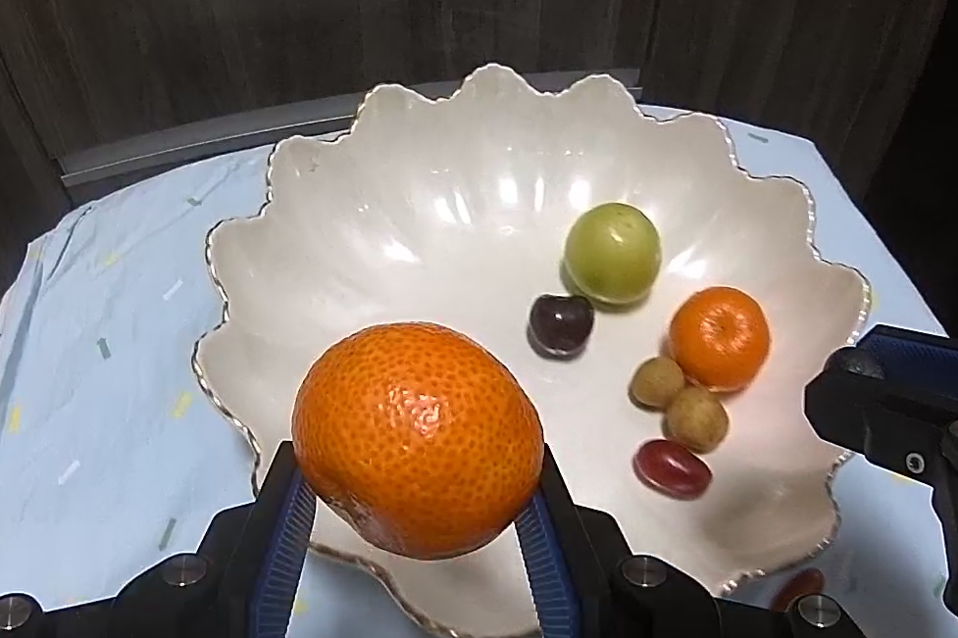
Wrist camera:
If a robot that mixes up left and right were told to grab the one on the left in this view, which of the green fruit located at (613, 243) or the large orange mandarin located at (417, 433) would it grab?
the green fruit
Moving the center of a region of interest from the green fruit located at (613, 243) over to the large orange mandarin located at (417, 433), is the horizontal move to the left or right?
left
